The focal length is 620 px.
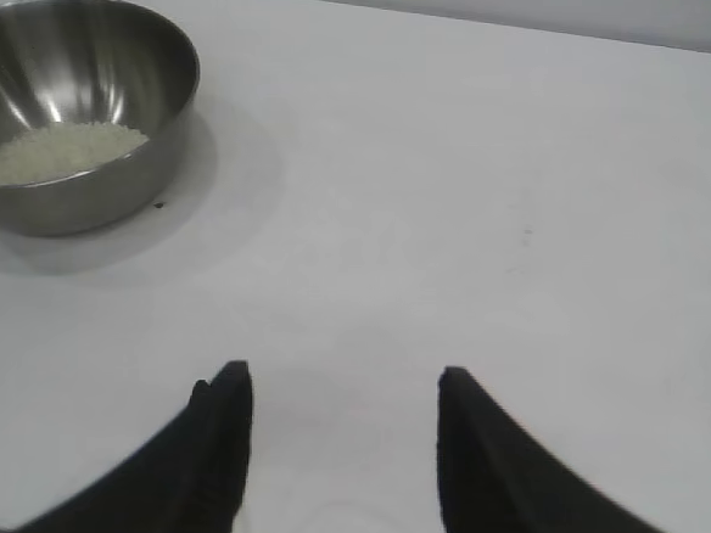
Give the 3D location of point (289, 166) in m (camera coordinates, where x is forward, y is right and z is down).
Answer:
(0.423, -0.045, -0.069)

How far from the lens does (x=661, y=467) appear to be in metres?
0.302

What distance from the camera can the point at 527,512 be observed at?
0.076 m

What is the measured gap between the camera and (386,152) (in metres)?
0.435

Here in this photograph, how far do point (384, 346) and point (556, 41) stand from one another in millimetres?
338

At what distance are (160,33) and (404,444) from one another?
289 millimetres

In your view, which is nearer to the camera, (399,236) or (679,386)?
(679,386)

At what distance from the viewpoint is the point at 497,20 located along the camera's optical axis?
0.558m

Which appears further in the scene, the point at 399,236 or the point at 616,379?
the point at 399,236

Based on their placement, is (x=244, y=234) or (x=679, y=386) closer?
(x=679, y=386)

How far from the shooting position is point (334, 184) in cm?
41.3

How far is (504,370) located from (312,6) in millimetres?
381

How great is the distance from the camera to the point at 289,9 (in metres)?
0.548

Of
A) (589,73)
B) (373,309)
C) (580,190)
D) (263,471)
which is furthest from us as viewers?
(589,73)

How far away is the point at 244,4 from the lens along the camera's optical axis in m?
0.552

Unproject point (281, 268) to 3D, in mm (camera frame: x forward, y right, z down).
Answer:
(368, -43, 1)

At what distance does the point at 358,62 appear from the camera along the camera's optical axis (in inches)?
19.71

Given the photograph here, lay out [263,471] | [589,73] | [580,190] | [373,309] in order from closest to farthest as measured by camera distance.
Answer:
[263,471], [373,309], [580,190], [589,73]

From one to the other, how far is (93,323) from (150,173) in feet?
0.291

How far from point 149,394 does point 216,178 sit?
157 mm

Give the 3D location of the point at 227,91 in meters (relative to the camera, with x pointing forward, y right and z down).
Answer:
(0.472, -0.098, -0.133)

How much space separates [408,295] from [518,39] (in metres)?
0.290

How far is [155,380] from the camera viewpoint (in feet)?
1.053
